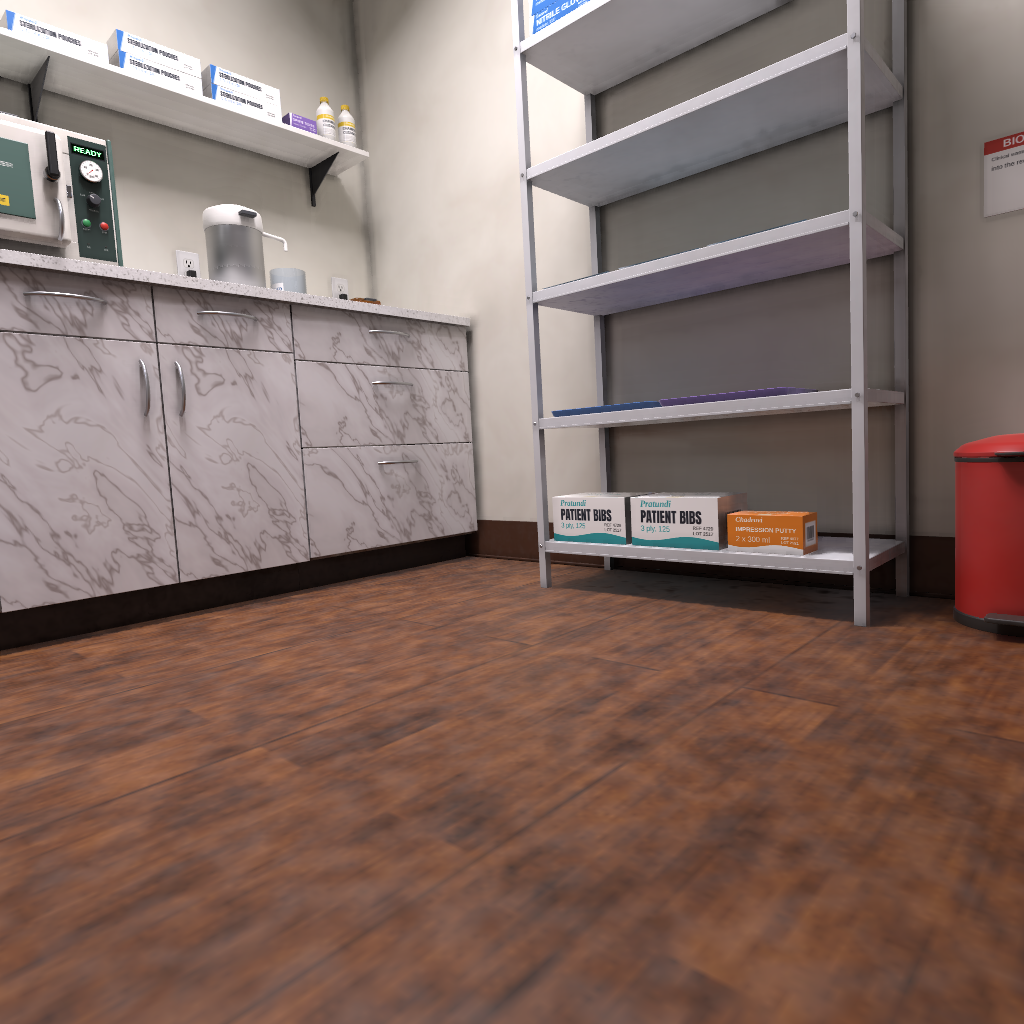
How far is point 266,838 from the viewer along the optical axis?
753mm

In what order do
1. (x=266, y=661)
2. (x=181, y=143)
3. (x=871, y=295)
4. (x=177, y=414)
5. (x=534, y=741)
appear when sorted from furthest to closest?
(x=181, y=143) > (x=177, y=414) > (x=871, y=295) > (x=266, y=661) > (x=534, y=741)

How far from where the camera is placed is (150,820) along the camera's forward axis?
0.81 metres

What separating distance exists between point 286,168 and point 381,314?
3.008 feet

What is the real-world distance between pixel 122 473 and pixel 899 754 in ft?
5.85

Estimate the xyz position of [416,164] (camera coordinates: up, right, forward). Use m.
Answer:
(1.396, -0.384, 2.768)

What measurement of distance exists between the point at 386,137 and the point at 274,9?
1.944ft

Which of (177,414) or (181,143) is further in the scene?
(181,143)

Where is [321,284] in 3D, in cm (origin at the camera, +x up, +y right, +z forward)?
(94.2, -78.8, 285.2)

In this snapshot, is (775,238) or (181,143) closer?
(775,238)

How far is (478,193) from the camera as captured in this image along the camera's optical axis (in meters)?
2.56

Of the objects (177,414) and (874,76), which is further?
(177,414)

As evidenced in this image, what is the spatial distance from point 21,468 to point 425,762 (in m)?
1.31

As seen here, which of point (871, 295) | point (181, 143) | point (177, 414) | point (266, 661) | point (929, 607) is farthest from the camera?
point (181, 143)

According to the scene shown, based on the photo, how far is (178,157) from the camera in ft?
7.96

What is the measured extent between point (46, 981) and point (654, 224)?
6.995ft

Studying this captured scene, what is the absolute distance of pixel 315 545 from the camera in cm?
217.9

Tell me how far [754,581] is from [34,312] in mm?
1967

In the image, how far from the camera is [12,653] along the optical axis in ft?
5.30

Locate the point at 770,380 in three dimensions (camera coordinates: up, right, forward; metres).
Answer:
(0.361, 0.711, 1.894)

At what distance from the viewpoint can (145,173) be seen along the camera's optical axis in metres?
2.35

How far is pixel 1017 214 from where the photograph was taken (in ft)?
4.91

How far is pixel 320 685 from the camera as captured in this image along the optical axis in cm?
126.3
